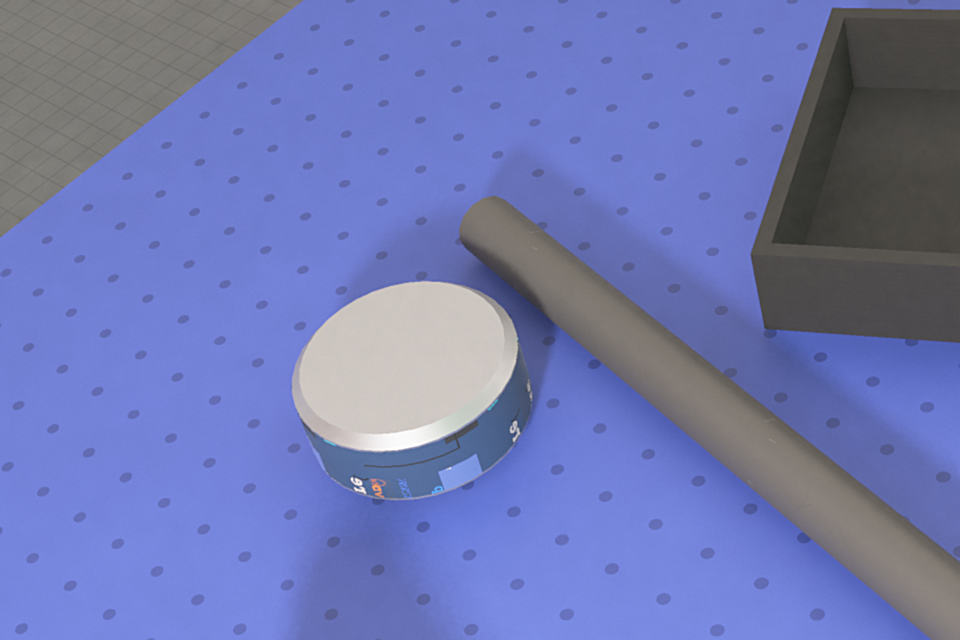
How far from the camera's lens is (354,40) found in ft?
3.355

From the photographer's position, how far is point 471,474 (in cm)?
80.5

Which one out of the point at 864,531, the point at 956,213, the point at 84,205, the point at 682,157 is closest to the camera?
the point at 864,531

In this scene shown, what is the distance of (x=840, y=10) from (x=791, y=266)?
0.142 m

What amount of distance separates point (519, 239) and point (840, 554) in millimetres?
197

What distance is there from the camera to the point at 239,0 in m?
2.628

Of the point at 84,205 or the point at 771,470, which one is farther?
the point at 84,205

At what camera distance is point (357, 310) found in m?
0.839

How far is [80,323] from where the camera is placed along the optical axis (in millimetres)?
924

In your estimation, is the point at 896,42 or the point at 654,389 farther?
the point at 896,42

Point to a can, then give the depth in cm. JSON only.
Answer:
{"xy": [413, 390], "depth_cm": 80.2}

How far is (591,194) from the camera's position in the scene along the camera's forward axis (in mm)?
910

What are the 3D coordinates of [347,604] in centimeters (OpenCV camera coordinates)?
(-4.6, 9.9, 78.4)

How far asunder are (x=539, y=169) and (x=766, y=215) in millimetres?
137

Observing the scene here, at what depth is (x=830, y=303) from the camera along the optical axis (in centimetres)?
81.3

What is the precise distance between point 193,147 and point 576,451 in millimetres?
272

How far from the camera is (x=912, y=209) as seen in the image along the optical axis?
0.858 meters

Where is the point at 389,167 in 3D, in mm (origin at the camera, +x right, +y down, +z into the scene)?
(-38, -65, 951)
